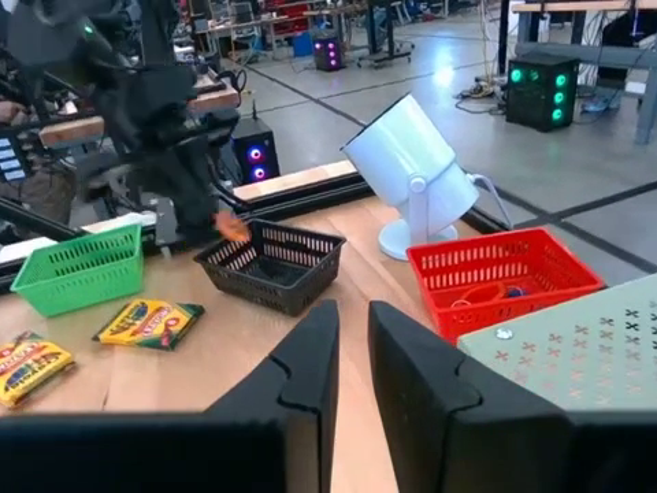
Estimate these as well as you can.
[request] Which is further off, point (404,80) or point (22,351)?
[reply] point (404,80)
[request] what depth is point (444,165) at
Report lengths in inches.
[reply] 20 in
[request] Point (288,44) and point (440,349): which one is nearer to the camera?
[reply] point (440,349)
[request] Point (315,369) from point (404,80), distance, in inches?
[reply] 213 in
[request] distance from camera to point (315,369), in inches?
[reply] 3 in
[request] Depth of point (294,234) from the viewer, in inches?
[reply] 22 in
[request] What distance separates point (288,44) from point (444,165), in inches?
[reply] 230 in
